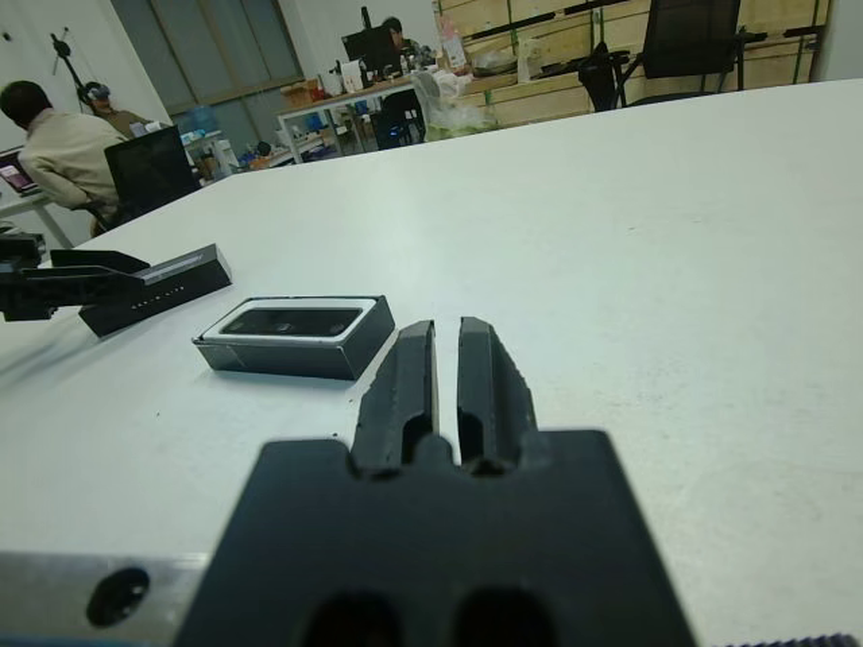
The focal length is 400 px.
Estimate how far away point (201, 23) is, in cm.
357.7
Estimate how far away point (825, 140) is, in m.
0.314
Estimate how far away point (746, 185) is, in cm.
28.3
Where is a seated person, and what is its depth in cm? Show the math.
Pixel: (47, 136)
Endpoints: (39, 186), (78, 113)
Span in the image = √((78 - 39)² + (186 - 113)²) = 83 px
Physical span ≈ 38.8 cm
Distance = focal length · physical span / span in the image = 400 · 38.8 / 83 = 187.0 cm
